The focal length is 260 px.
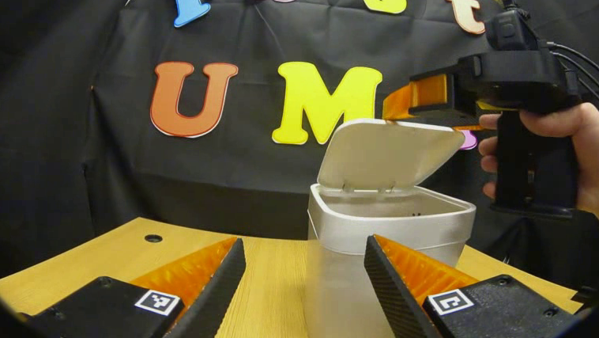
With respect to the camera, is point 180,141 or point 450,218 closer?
point 450,218

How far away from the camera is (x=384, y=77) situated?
72.2 centimetres

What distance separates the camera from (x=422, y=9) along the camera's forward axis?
0.716m

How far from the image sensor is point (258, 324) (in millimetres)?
384

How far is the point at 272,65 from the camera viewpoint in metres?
0.723

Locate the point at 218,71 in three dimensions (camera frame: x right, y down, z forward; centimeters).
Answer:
(-26.2, -34.2, 71.6)

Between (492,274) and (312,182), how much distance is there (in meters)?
0.621

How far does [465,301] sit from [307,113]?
71.0 cm

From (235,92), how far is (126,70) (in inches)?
16.97

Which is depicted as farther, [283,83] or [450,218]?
[283,83]

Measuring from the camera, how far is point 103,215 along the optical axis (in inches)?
28.41

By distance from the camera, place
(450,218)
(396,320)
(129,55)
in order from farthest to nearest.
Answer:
(129,55), (450,218), (396,320)

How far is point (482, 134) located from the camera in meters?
0.720

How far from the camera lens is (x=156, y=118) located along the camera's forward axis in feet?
2.338

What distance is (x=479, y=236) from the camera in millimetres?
758

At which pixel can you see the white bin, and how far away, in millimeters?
(344,284), 235 millimeters

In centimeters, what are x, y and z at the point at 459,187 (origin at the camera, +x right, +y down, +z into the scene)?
(55.0, 9.3, 75.0)

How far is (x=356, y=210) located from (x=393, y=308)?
12.20 inches
